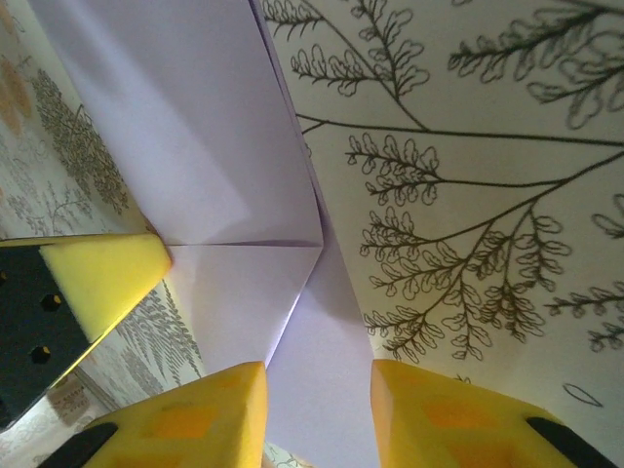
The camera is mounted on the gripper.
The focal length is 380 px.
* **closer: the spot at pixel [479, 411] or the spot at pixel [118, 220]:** spot at pixel [479, 411]
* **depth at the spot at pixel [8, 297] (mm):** 117
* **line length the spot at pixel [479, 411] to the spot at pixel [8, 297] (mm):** 135
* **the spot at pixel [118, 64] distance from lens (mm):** 116
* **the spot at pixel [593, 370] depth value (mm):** 61
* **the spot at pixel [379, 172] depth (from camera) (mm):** 71
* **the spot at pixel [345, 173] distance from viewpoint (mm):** 76
